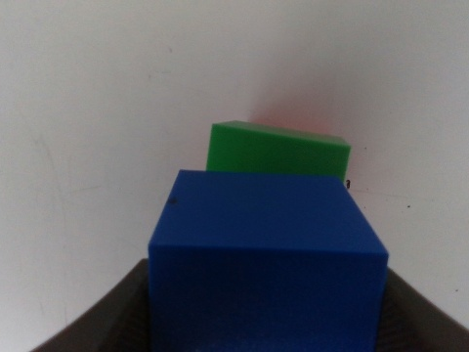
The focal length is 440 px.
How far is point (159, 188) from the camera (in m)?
0.257
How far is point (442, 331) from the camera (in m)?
0.082
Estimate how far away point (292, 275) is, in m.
0.102
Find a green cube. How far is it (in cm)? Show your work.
Location: (277, 152)
Edges: (209, 145), (349, 156)
Size in pixels = sqrt((349 - 209)^2 + (156 - 145)^2) = 140 px
True size ≈ 5.9 cm
Depth = focal length * true size / size in pixels = 440 * 5.9 / 140 = 18.5 cm
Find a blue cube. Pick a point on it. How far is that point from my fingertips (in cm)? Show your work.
Where the fingertips would meet: pixel (258, 292), depth ≈ 11.9 cm
Blue cube: pixel (269, 255), depth ≈ 10.1 cm
Forward = object depth - fingertip depth = 10.1 - 11.9 = -1.8 cm
Right of the fingertips ≈ 0.2 cm
Down from the fingertips ≈ -1.3 cm
Total distance = sqrt(forward^2 + right^2 + down^2) = sqrt((-1.8)^2 + 0.2^2 + (-1.3)^2) = 2.2 cm
